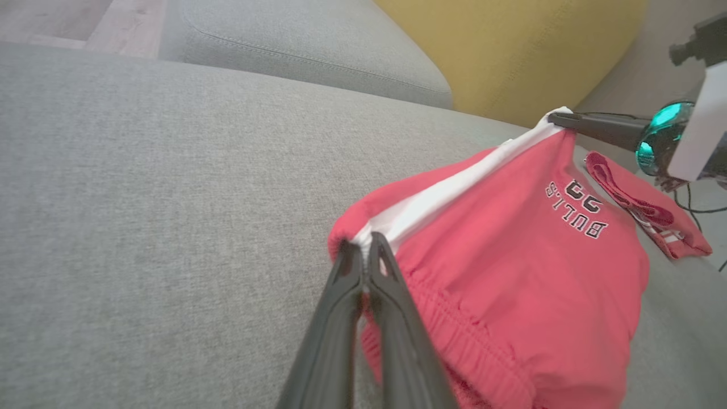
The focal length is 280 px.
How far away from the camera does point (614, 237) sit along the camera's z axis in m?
0.22

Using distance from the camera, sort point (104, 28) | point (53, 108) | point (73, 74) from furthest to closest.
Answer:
point (104, 28), point (73, 74), point (53, 108)

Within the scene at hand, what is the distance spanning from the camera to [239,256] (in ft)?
0.44

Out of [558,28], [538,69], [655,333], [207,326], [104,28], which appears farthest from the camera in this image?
[104,28]

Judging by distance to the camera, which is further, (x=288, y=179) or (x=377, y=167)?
(x=377, y=167)

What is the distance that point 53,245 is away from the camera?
0.11 metres

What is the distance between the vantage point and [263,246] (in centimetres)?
14.3

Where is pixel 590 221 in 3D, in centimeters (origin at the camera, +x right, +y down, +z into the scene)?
(19.1, 2.1, 22.6)

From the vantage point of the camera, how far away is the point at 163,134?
0.17 m

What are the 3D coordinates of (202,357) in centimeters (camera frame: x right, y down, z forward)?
(-6.1, 6.2, 10.5)

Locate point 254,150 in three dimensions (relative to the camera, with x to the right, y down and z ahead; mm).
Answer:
(-72, -31, 187)

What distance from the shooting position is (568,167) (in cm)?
25.7

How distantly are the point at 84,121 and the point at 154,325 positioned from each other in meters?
0.14

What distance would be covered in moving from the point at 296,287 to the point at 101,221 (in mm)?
94

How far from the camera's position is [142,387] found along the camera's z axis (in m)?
0.09

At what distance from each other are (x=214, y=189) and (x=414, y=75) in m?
0.52

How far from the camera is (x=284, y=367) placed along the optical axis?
11.2 cm

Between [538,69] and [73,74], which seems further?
[538,69]

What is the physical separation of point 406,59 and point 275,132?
465 mm

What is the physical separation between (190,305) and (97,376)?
0.04 m

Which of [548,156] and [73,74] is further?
[548,156]

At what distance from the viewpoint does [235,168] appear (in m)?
0.17

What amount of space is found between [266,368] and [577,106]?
2.951 ft
